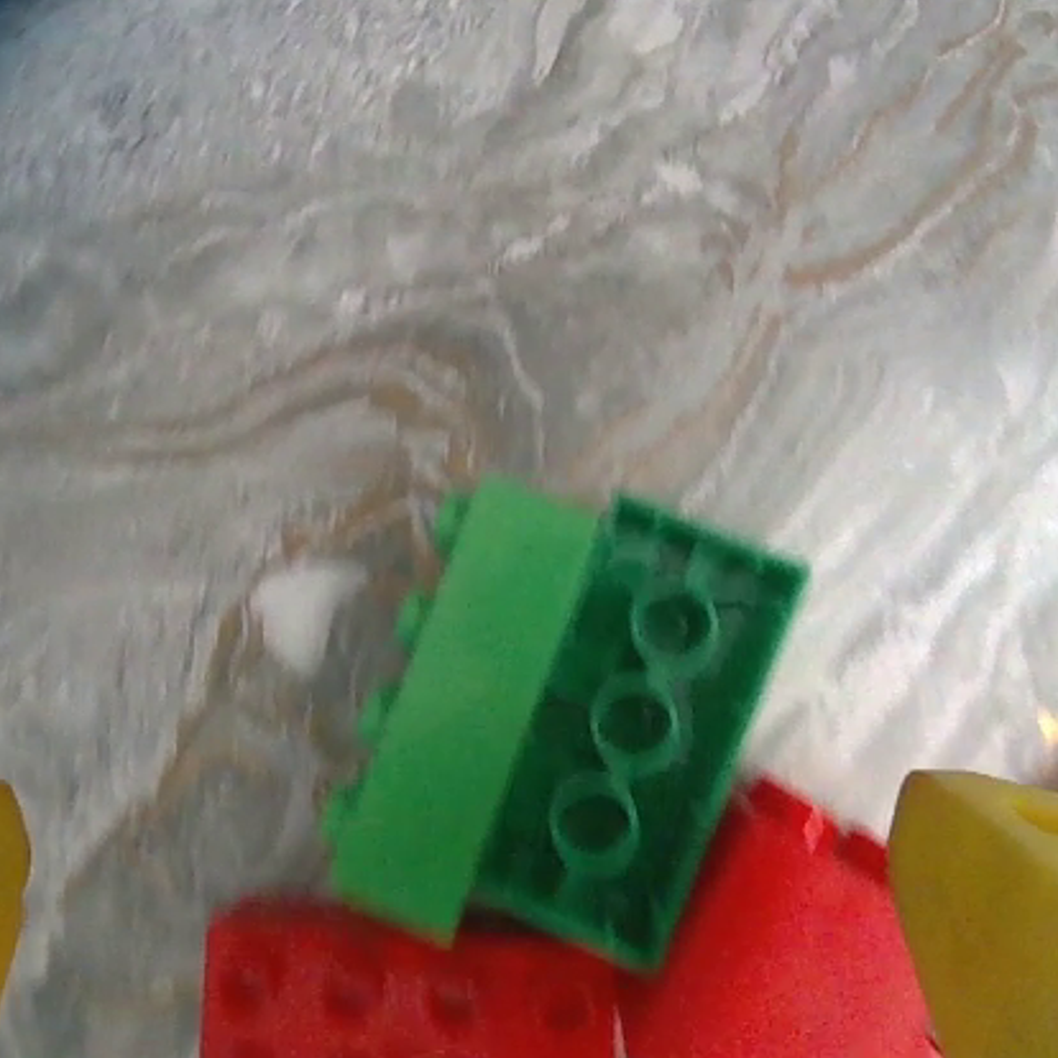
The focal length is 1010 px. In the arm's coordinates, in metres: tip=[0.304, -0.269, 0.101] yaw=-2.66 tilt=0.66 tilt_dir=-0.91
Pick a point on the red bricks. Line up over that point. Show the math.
Red bricks: at (374, 997)
Spot straight below the gripper: (500, 775)
Error right in the image: about -0.021 m
Error up in the image: about -0.034 m
Image right, in the arm's axes = (cos(yaw), sin(yaw)) = (cos(-2.66), sin(-2.66)) = (-0.886, -0.463)
Image up, in the arm's axes = (-sin(yaw), cos(yaw)) = (0.463, -0.886)
Move = error right * image right + error up * image up = -0.021 * (-0.886, -0.463) + (-0.034) * (0.463, -0.886) = (0.003, 0.040) m
New position = tip + move = (0.304, -0.269) + (0.003, 0.040) = (0.307, -0.229) m
Length of the move = sqrt(0.003^2 + 0.040^2) = 0.040 m
Lined up already (within 0.02 m)? 0.040 >= 0.02, so no
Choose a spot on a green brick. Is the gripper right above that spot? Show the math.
Green brick: at (591, 727)
Spot straight below the gripper: (500, 775)
Error right in the image: about 0.013 m
Error up in the image: about 0.006 m
Image right, in the arm's axes = (cos(yaw), sin(yaw)) = (cos(-2.66), sin(-2.66)) = (-0.886, -0.463)
Image up, in the arm's axes = (-sin(yaw), cos(yaw)) = (0.463, -0.886)
Move = error right * image right + error up * image up = 0.013 * (-0.886, -0.463) + 0.006 * (0.463, -0.886) = (-0.009, -0.011) m
New position = tip + move = (0.304, -0.269) + (-0.009, -0.011) = (0.295, -0.280) m
Length of the move = sqrt((-0.009)^2 + (-0.011)^2) = 0.014 m
Lined up (within 0.02 m)? 0.014 < 0.02, so yes
